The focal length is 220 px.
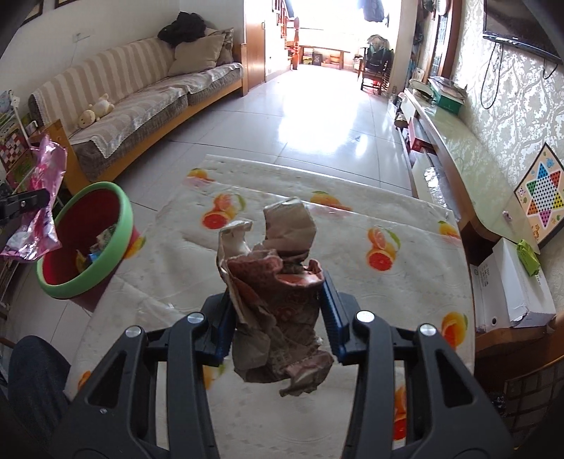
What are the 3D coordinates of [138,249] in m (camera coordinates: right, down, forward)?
(-0.208, 0.042, 0.266)

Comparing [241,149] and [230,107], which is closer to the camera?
[241,149]

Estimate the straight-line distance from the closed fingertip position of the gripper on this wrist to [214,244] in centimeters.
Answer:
17.6

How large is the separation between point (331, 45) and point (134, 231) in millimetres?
4660

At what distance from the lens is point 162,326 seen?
0.663 ft

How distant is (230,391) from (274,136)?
4.531ft

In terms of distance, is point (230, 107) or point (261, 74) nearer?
point (230, 107)

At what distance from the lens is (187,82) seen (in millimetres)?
1184

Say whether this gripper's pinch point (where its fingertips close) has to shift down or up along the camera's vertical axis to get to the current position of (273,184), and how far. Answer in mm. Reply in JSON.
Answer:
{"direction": "up", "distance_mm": 98}

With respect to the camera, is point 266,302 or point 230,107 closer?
point 266,302

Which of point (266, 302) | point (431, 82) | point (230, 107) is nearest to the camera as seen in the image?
point (266, 302)

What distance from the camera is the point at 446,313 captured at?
209 mm

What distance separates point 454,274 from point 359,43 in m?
4.592

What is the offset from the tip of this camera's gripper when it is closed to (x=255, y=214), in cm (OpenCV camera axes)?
(-3.8, -4.6, 18.7)

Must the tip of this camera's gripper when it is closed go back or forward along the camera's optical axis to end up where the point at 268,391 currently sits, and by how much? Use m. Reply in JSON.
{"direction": "forward", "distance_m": 0.037}

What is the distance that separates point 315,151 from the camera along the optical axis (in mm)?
1235

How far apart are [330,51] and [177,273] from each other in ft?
15.627

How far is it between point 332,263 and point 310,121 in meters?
1.514

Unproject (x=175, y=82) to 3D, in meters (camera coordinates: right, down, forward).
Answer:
(-0.745, -0.984, 1.175)

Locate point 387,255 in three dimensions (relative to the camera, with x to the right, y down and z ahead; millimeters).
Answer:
(150, 48, 274)

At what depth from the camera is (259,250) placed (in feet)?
0.325

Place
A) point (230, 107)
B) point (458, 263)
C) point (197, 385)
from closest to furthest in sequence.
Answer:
1. point (197, 385)
2. point (458, 263)
3. point (230, 107)

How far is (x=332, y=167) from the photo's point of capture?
3.731ft

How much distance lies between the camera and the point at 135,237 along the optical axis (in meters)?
0.292

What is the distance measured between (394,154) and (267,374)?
60.57 inches

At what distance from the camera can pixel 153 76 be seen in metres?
1.275

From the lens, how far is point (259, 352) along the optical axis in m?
0.077
